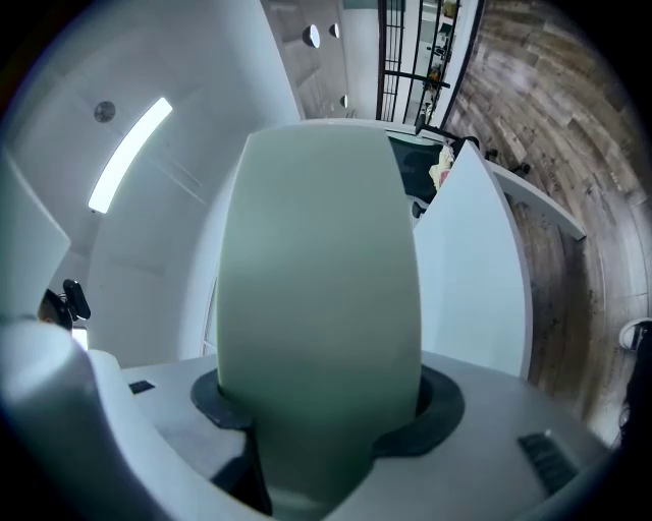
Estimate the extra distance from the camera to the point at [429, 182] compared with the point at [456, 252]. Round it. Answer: I'd say 68 cm.
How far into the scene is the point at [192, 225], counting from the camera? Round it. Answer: It's 165 cm away.
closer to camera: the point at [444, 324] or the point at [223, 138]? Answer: Looks like the point at [444, 324].
